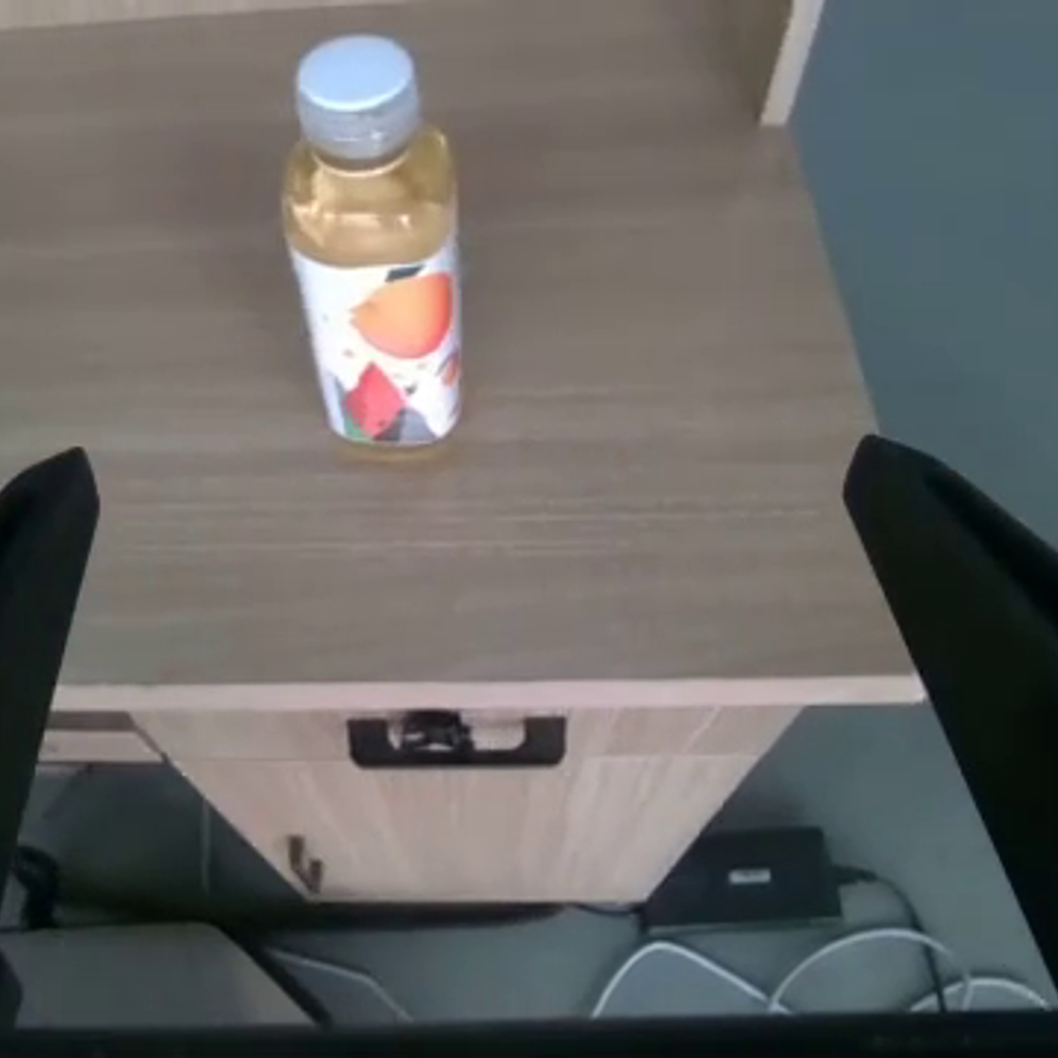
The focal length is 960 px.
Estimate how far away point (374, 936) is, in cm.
99.4
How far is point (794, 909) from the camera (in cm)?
95.5
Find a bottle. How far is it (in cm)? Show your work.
Pixel: (371, 195)
Endpoints: (290, 245), (455, 237)
Apparent size = sqrt((455 - 290)^2 + (245 - 237)^2) = 165 px
Real size: about 5.8 cm
Depth = focal length * real size / apparent size = 960 * 5.8 / 165 = 33.7 cm
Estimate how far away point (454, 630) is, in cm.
39.1
